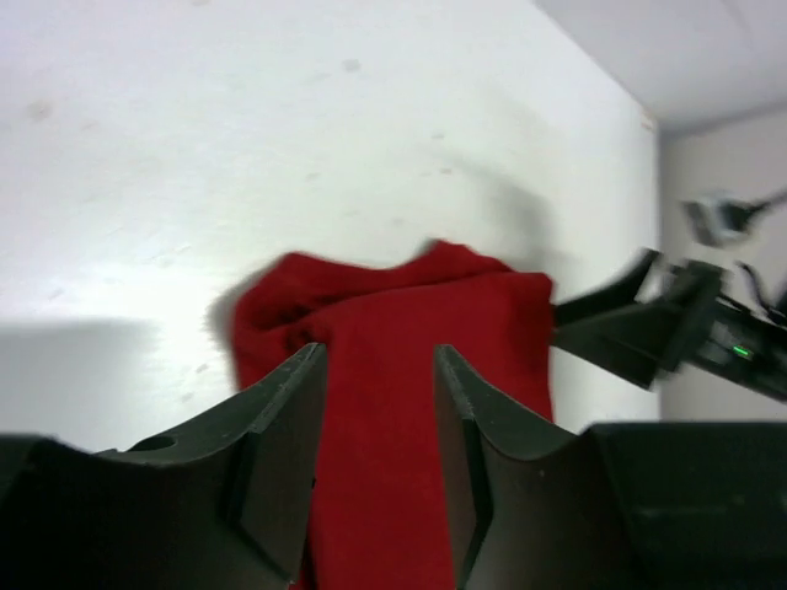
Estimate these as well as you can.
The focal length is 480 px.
> Give me the fingertip distance to the cloth located at (378, 521).
roughly 18 cm
